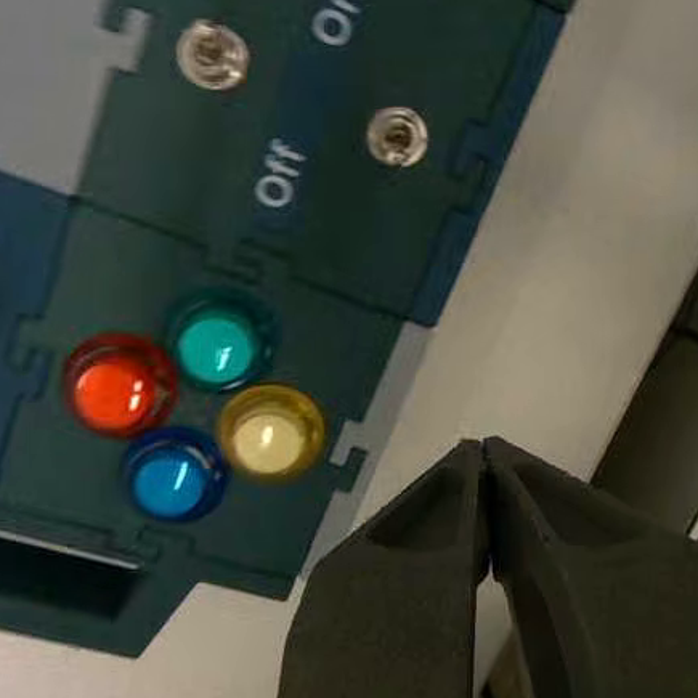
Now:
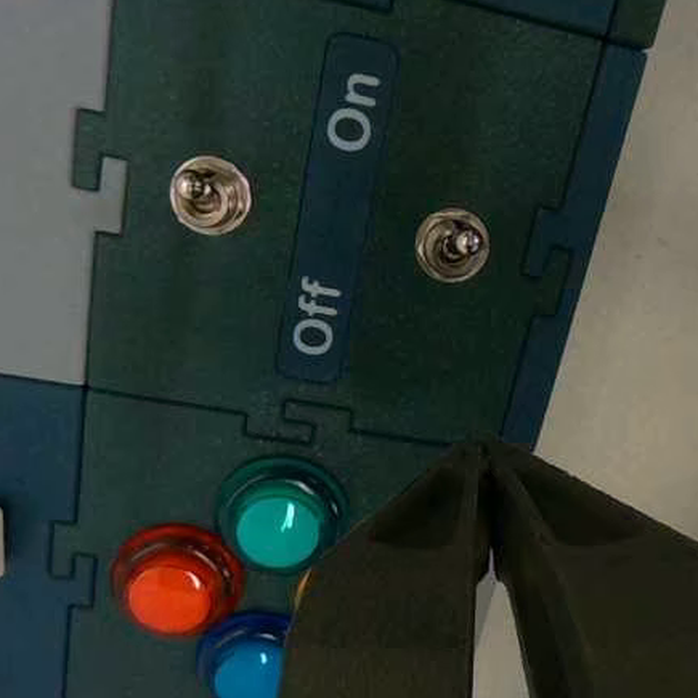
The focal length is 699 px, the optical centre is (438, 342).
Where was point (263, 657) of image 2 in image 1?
[184, 466]
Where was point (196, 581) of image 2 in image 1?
[136, 386]
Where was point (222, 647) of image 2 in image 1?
[147, 453]
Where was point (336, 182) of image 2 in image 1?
[314, 66]
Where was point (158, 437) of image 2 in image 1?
[127, 253]
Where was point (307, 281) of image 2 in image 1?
[277, 143]
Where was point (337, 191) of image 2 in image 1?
[314, 74]
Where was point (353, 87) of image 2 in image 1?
out of view
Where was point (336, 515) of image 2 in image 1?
[266, 349]
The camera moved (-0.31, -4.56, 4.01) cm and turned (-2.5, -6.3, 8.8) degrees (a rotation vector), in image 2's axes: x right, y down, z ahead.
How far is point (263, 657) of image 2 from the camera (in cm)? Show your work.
In image 1: (184, 466)
Lens distortion: small
Corrected for the turn = (184, 466) rotated by (2.5, 6.3, -8.8) degrees = (288, 462)
Shift in y = 462 - 657 = -195 px
Pixels from centre = 462 - 342 = 120 px
Depth = (focal length · move down - pixels from centre · move ahead) / shift = (699 · (-4.56) - 120 · 4.01) / (-195) = (-3187.44 - 481.2) / (-195) = -3668.64 / (-195) = 18.8 cm
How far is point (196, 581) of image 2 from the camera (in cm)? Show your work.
In image 1: (136, 386)
Lens distortion: small
Corrected for the turn = (136, 386) rotated by (2.5, 6.3, -8.8) degrees = (231, 392)
Shift in y = 392 - 581 = -189 px
Pixels from centre = 392 - 342 = 50 px
Depth = (focal length · move down - pixels from centre · move ahead) / shift = (699 · (-4.56) - 50 · 4.01) / (-189) = (-3187.44 - 200.5) / (-189) = -3387.94 / (-189) = 17.9 cm
